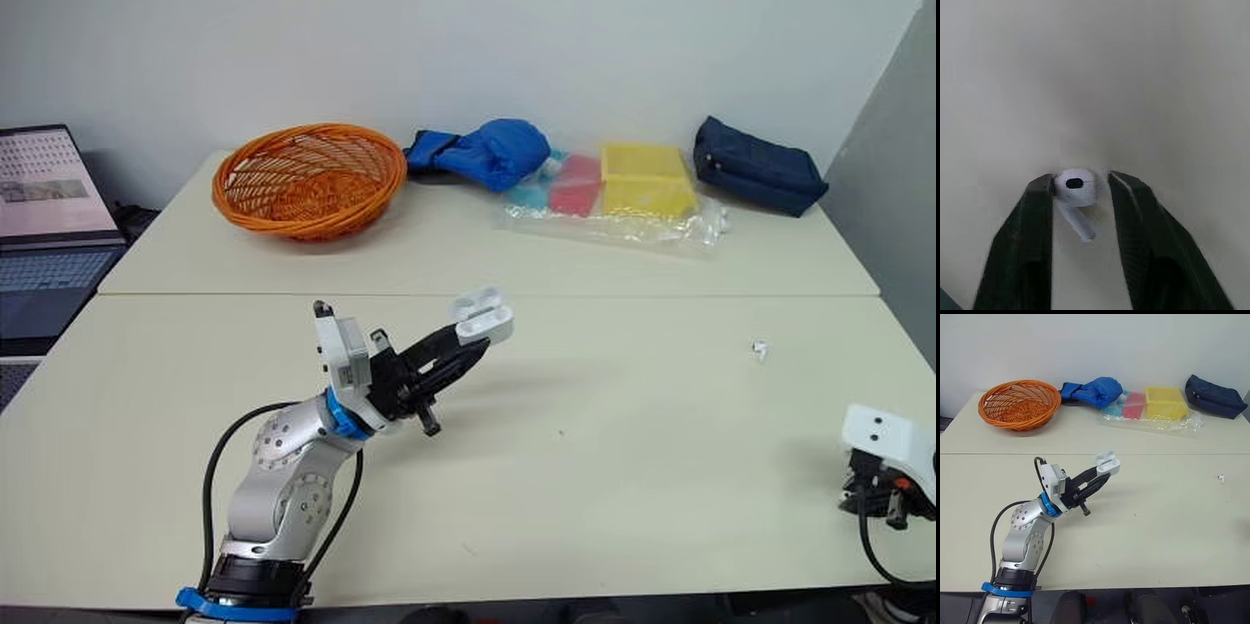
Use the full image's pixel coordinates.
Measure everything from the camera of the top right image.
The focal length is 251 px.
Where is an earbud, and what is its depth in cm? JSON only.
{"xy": [1074, 187], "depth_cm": 9.6}
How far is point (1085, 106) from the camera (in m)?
0.099
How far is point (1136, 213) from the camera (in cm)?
7.0
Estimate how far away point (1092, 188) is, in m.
0.100
